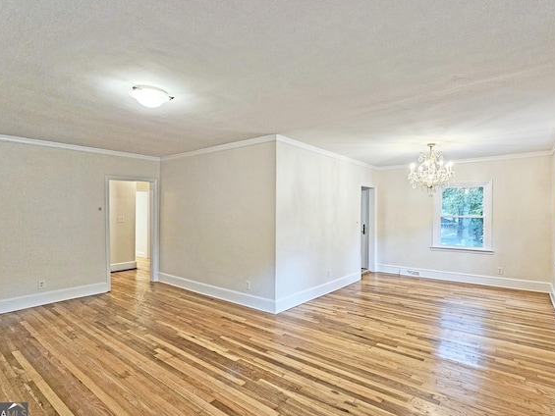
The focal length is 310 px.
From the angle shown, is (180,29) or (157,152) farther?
(157,152)

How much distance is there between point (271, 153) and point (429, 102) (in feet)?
7.02

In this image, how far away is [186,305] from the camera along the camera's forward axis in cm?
472

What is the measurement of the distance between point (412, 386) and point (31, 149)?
230 inches

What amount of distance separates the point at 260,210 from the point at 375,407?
113 inches

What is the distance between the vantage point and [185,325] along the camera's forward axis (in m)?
3.93

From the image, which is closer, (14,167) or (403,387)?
(403,387)

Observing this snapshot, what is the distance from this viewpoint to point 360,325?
3.93m

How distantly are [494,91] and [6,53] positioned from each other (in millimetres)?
3799

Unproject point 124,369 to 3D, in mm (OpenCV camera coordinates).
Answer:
(-1405, 1483, 2809)

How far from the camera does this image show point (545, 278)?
18.0ft

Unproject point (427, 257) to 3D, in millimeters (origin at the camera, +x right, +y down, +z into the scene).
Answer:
(3319, 1096, 6745)

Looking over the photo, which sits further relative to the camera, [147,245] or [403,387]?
[147,245]

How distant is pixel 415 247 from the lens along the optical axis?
6930mm

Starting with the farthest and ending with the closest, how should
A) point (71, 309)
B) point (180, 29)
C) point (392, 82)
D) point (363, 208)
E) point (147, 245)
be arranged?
point (147, 245) → point (363, 208) → point (71, 309) → point (392, 82) → point (180, 29)

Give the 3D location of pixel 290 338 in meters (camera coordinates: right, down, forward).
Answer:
(0.15, 1.50, 3.49)

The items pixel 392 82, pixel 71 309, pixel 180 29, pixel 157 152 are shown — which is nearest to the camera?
pixel 180 29

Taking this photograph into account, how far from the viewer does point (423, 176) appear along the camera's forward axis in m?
4.84

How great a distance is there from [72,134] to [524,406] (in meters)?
5.81

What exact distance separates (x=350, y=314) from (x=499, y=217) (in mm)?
3873

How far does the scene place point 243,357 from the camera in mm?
3051

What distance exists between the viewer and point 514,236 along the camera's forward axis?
5.78 m

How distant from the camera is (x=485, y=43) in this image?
1914 millimetres
